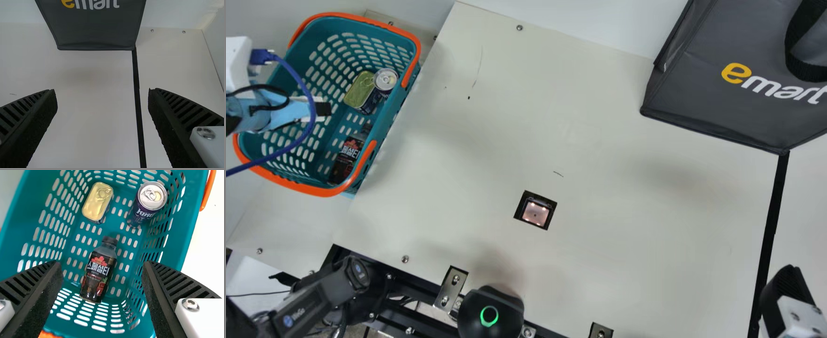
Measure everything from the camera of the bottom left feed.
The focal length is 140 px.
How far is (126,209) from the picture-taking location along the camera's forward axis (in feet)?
1.322

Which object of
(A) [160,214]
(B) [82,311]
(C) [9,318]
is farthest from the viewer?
(A) [160,214]

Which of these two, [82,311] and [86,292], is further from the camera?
[86,292]

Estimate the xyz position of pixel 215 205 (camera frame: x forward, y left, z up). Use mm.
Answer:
(264, -201, 91)

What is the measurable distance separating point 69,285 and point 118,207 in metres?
0.266

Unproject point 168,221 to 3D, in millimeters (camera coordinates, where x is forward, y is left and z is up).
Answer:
(268, -112, 60)

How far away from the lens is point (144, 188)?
0.249 meters

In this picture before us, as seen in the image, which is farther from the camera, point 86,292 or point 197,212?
point 86,292

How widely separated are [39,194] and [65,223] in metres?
0.114

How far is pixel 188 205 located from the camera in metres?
0.214

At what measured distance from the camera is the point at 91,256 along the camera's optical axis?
330 mm

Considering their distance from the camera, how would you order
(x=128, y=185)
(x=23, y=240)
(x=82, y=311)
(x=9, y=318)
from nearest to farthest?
(x=9, y=318)
(x=23, y=240)
(x=82, y=311)
(x=128, y=185)

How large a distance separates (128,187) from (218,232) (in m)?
0.248

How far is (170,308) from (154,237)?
0.259m

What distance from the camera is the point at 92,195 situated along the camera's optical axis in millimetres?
354

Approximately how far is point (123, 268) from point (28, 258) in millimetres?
236

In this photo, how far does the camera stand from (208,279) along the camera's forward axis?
0.255 m

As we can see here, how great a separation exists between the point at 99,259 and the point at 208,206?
0.249 metres

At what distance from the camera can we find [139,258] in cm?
36.0

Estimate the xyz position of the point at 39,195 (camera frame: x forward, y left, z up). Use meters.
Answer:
(0.227, 0.123, 0.096)

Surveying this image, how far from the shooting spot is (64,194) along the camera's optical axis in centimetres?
29.9

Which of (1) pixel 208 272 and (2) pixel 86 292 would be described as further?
(2) pixel 86 292

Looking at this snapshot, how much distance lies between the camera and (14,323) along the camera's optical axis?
6.1 cm
